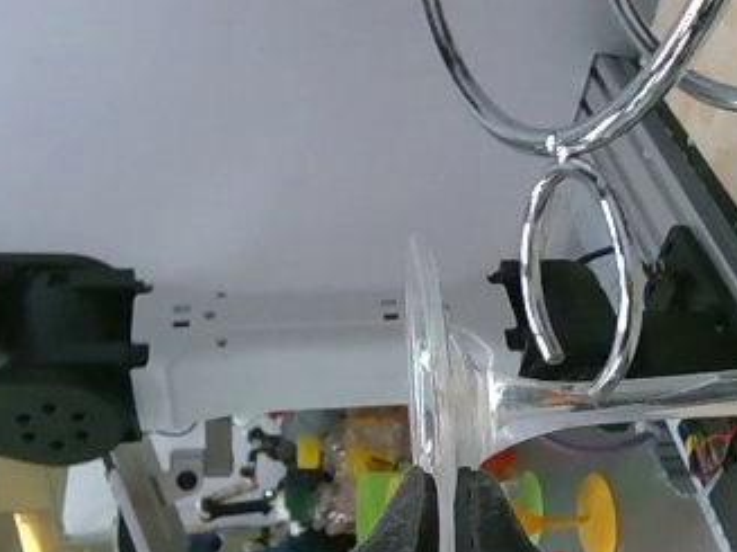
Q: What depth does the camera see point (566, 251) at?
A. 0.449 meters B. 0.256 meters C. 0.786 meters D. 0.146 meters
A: C
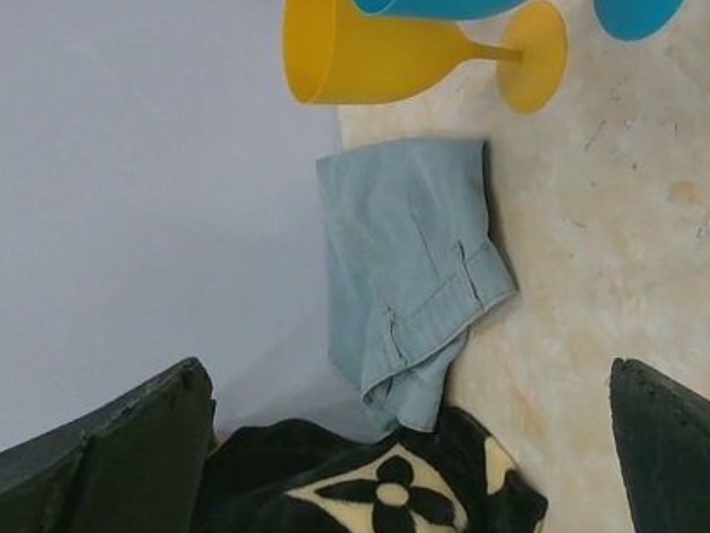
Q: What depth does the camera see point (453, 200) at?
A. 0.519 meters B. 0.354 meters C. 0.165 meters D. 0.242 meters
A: A
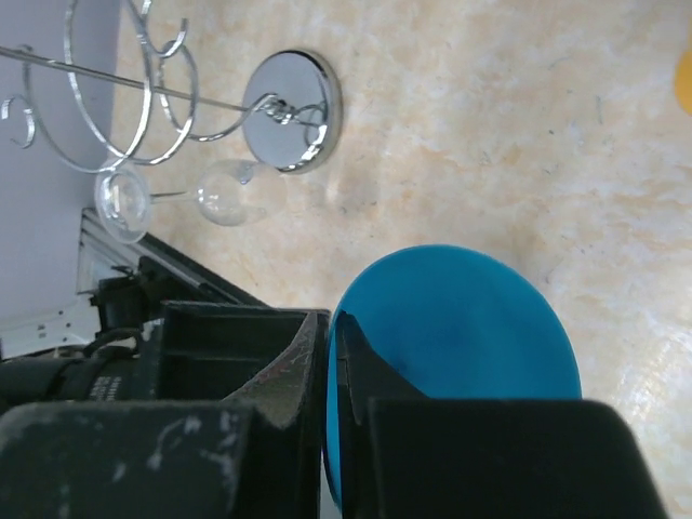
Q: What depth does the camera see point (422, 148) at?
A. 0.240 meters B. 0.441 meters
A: B
